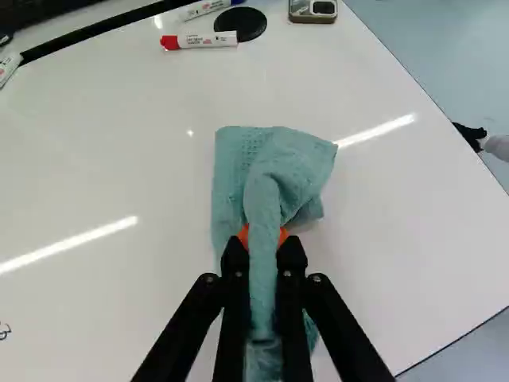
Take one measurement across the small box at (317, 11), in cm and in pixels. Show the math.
True span ≈ 8.0 cm
Edges: (288, 11), (337, 11)
Span in the image = 337 − 288 = 49 px
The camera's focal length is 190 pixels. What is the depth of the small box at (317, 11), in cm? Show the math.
Depth = focal length × true span / span in the image = 190 × 8.0 / 49 = 31.0 cm
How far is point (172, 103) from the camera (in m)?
0.269
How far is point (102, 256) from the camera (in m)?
0.208
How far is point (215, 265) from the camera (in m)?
0.202
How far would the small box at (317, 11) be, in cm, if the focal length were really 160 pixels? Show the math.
Depth = focal length × true span / span in the image = 160 × 8.0 / 49 = 26.1 cm
